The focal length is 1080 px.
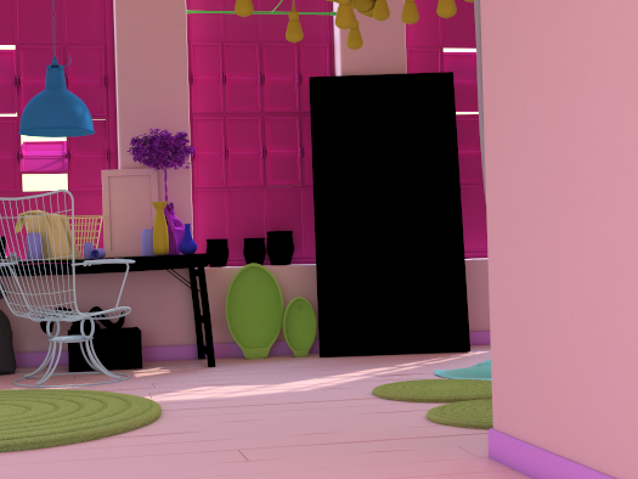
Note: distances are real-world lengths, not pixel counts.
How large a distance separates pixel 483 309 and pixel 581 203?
18.4ft

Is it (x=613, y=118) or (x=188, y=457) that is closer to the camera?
(x=613, y=118)

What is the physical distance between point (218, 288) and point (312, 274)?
77 cm

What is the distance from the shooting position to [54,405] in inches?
219

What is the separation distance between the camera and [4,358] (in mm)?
7514

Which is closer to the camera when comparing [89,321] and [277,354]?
[89,321]

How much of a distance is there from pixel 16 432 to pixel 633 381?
277 centimetres

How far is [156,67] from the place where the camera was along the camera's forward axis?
27.3ft

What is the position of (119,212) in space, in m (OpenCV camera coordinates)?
(-1.52, -0.21, 8.16)

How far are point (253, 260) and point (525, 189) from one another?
489 centimetres

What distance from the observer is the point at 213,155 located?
862 centimetres

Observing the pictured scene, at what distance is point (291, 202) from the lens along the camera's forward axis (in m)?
8.76

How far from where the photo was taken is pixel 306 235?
346 inches

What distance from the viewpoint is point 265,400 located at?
19.2 ft

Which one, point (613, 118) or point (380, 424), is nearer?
point (613, 118)

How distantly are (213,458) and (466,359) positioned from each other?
12.6ft

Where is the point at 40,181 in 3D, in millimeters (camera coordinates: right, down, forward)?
(-3176, -658, 12201)

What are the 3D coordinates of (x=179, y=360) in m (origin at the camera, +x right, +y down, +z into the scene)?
(-1.08, 0.93, 8.25)

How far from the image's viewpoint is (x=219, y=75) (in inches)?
340

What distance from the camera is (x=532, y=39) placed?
367 cm

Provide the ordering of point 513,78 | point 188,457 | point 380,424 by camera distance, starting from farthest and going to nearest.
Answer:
point 380,424
point 188,457
point 513,78

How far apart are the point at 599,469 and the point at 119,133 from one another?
18.7 ft

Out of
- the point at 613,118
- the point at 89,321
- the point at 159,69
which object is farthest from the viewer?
the point at 159,69
